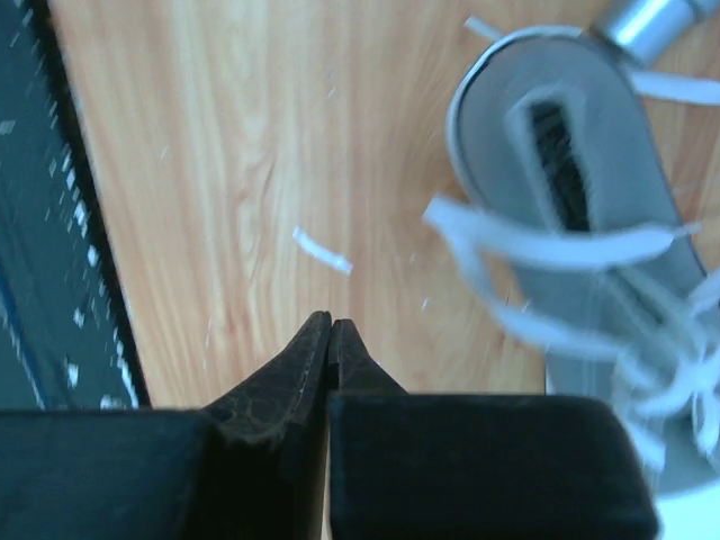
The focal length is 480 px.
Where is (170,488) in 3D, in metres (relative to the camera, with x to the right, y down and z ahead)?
(-0.013, 0.015, 0.033)

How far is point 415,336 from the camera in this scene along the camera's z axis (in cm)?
24.7

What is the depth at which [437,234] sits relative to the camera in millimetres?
223

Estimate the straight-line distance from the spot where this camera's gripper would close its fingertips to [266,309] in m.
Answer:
0.109

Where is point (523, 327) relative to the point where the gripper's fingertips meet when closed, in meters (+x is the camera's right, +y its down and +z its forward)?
(0.065, 0.003, 0.018)

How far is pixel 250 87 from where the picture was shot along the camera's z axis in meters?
0.204

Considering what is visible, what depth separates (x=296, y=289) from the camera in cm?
24.4

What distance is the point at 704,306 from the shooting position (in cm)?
17.1

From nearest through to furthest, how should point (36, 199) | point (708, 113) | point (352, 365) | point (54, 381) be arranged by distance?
point (352, 365) → point (708, 113) → point (36, 199) → point (54, 381)

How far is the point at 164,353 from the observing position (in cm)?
27.2

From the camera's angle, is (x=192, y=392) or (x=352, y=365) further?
(x=192, y=392)

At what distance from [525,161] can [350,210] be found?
9.6cm

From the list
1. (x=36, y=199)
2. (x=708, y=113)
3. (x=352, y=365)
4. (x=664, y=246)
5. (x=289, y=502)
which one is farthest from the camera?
(x=36, y=199)

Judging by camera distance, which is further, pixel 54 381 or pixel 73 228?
pixel 54 381

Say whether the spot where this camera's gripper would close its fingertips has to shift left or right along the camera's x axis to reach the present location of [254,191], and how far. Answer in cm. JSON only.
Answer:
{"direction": "left", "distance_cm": 4.0}

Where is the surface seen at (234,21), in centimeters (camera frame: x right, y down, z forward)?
(-5.1, -10.1, 19.4)

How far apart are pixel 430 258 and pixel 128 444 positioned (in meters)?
0.202

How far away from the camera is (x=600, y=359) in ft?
0.572

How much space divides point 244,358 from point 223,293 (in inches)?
1.62

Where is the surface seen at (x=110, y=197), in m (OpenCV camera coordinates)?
(-0.123, -0.036, 0.234)

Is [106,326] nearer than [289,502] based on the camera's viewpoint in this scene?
No

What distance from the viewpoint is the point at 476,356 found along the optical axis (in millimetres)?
248

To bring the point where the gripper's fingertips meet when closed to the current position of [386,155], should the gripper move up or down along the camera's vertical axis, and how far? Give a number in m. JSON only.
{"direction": "up", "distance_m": 0.067}

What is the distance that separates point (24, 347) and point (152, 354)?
81 mm

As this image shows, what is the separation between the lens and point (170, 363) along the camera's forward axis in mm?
274

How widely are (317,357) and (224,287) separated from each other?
0.498 feet

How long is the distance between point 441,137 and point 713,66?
103mm
